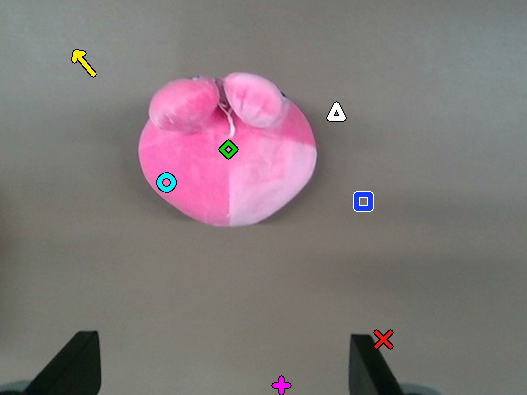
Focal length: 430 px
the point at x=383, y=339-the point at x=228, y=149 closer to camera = the point at x=228, y=149
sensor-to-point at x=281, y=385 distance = 592 mm
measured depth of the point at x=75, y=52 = 488 mm
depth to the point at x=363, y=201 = 535 mm
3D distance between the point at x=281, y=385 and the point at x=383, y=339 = 154 mm
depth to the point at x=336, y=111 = 509 mm
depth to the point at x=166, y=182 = 415 mm
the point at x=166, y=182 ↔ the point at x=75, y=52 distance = 212 mm
